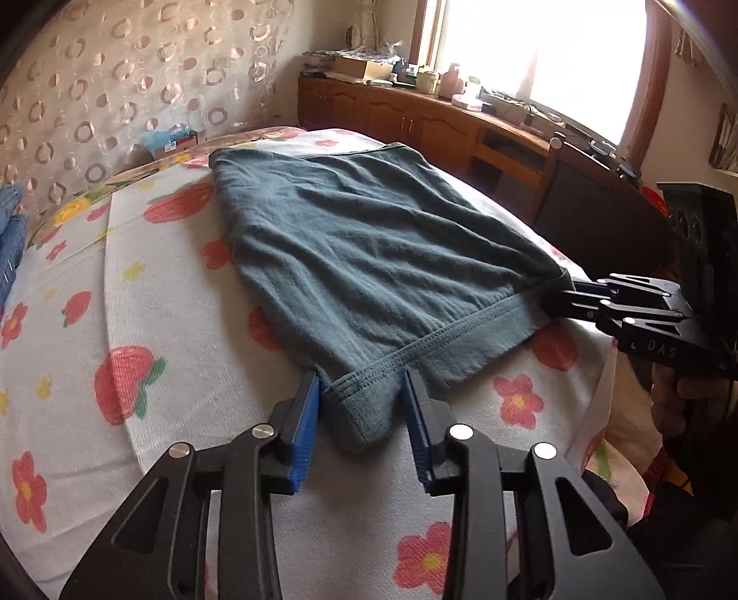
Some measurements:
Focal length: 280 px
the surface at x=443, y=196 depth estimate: 25.3 centimetres.
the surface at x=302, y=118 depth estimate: 178.7 centimetres.
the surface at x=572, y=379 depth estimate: 15.0 centimetres.
